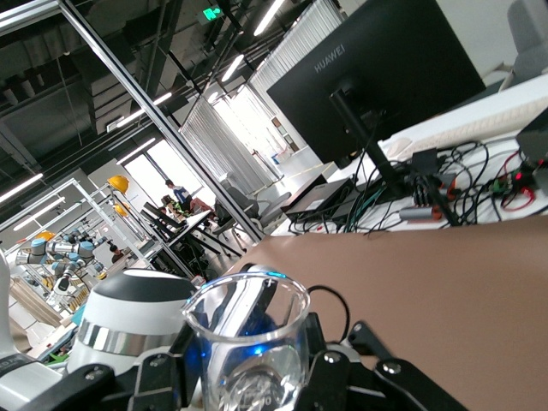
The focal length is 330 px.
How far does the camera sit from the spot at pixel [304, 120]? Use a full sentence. Relative to the camera, the spot at pixel [304, 120] sits at a depth of 104.6 centimetres.
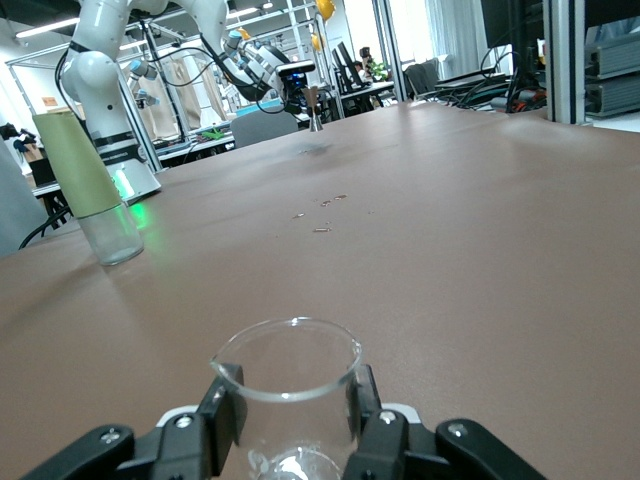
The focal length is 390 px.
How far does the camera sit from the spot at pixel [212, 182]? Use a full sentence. Relative to the camera, the spot at pixel [212, 182] sits at a depth of 107.1 centimetres.
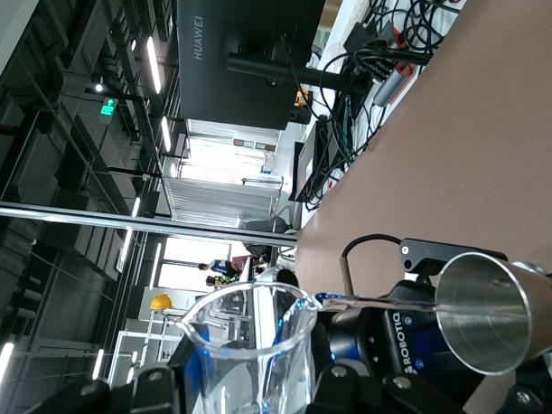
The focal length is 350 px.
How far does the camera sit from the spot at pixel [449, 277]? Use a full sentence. Relative to the camera, the spot at pixel [449, 277] sits at a depth of 16.4 centimetres.
